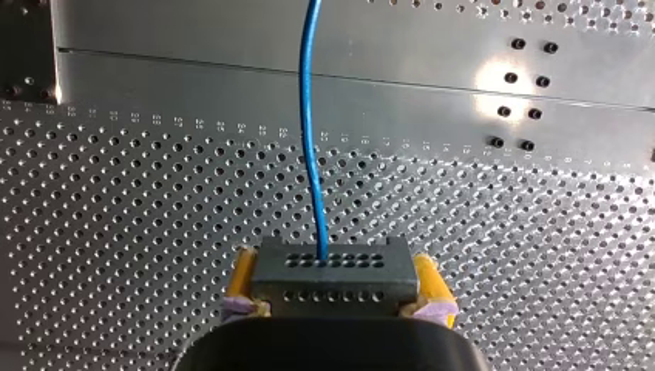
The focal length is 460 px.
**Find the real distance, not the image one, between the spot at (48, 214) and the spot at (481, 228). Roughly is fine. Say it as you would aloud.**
forty-four centimetres

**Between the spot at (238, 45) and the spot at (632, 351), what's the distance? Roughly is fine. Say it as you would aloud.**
fifty-four centimetres

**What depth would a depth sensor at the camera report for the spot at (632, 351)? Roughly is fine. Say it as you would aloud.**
fifty-three centimetres

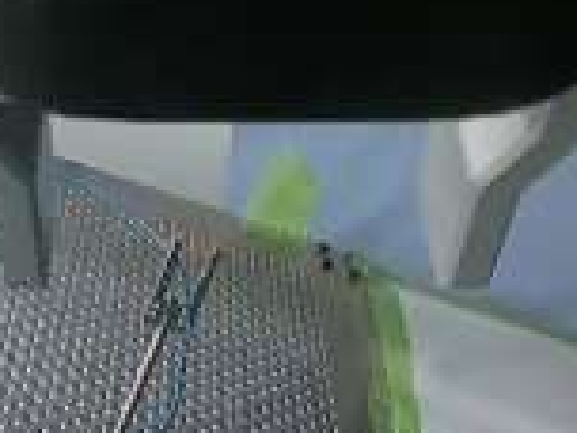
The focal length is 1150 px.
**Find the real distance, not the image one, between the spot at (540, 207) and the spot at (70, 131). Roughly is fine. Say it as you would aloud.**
sixty-two centimetres

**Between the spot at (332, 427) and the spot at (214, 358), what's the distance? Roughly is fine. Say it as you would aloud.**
ten centimetres

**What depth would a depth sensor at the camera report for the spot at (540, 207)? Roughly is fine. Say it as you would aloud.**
one hundred forty centimetres

